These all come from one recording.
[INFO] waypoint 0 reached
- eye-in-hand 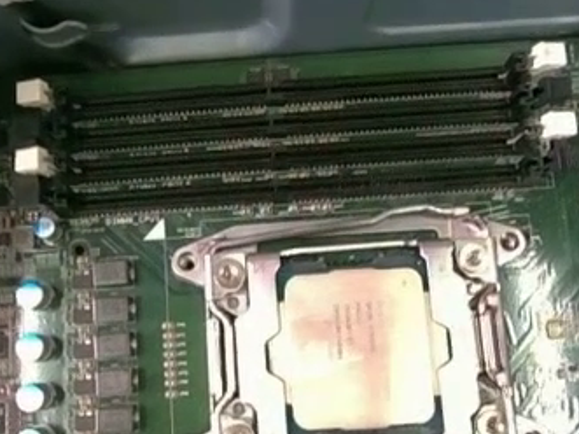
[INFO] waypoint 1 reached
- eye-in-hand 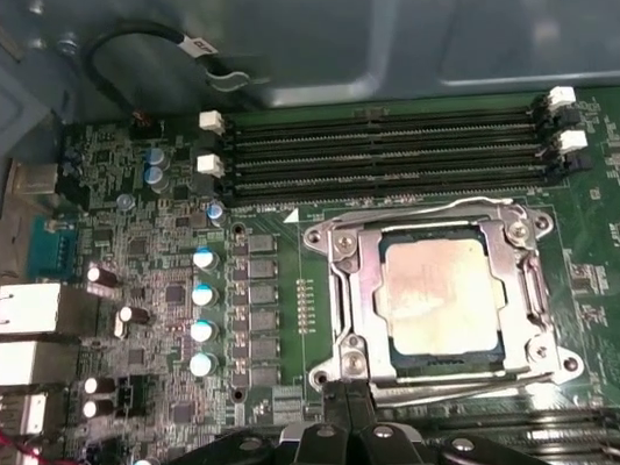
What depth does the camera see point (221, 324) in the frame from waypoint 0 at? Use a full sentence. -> Along the camera's viewing axis, point (221, 324) in the frame from waypoint 0 is 19.6cm out.
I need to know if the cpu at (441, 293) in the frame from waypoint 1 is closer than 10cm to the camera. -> nope
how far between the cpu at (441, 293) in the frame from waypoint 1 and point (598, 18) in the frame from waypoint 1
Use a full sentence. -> In the real scene, the cpu at (441, 293) in the frame from waypoint 1 and point (598, 18) in the frame from waypoint 1 are separated by 11.7cm, point to point.
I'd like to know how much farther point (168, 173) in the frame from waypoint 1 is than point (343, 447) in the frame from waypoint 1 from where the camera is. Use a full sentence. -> The depth gap between point (343, 447) in the frame from waypoint 1 and the farther point (168, 173) in the frame from waypoint 1 is 10.1cm.
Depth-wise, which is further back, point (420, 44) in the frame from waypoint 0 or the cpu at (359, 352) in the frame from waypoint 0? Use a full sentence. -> Of point (420, 44) in the frame from waypoint 0 and the cpu at (359, 352) in the frame from waypoint 0, the more remote from the camera is point (420, 44) in the frame from waypoint 0.
